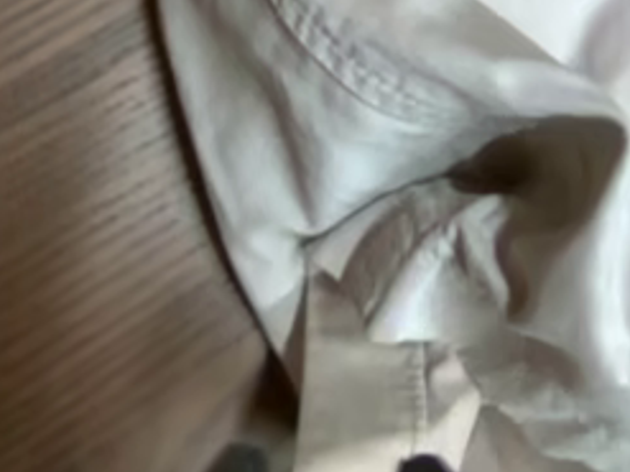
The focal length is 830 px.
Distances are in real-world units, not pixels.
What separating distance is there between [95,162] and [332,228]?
65 millimetres

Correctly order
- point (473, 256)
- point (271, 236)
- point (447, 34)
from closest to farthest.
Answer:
1. point (447, 34)
2. point (473, 256)
3. point (271, 236)

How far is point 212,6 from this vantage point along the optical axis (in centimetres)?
18.4

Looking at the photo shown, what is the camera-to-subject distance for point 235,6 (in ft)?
0.58

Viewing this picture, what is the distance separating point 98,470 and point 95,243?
60mm

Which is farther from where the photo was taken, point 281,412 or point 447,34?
point 281,412

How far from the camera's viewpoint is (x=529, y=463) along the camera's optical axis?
237 millimetres

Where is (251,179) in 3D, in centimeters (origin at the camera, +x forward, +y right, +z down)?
(20.3, -1.5, -1.4)

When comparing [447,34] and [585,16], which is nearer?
[447,34]

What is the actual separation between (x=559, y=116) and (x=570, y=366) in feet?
0.18

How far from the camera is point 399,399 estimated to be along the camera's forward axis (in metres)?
0.20

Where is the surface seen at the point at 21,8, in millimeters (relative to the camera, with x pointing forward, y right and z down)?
(209, -74, -58)

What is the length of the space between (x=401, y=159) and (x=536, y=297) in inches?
1.66

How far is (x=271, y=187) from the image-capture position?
201 millimetres

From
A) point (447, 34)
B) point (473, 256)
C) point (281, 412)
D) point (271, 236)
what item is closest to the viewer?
point (447, 34)

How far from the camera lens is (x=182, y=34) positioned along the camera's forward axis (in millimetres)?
199

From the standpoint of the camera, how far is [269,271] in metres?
0.22

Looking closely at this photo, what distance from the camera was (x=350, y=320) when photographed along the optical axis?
210mm

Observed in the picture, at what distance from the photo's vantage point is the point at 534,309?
0.18 meters

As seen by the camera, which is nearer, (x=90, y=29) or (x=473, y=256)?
(x=473, y=256)

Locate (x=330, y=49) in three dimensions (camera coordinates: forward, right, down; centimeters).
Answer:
(16.8, 0.3, -3.8)

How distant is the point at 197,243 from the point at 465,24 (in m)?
0.10

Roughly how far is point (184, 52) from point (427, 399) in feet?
0.34
